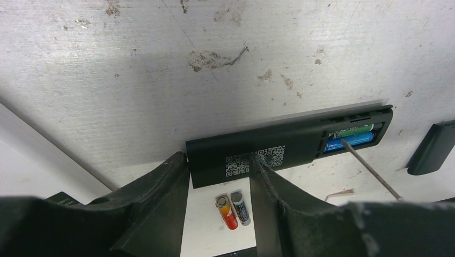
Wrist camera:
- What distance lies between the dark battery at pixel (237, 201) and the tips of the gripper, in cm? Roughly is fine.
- 6 cm in a straight line.
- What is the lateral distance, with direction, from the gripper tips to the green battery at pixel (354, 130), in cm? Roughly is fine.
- Roughly 10 cm to the right.
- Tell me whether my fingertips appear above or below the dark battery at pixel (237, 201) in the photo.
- In the photo, the fingertips are above the dark battery at pixel (237, 201).
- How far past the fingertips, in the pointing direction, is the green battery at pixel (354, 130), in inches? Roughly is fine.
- About 1 in along the axis.
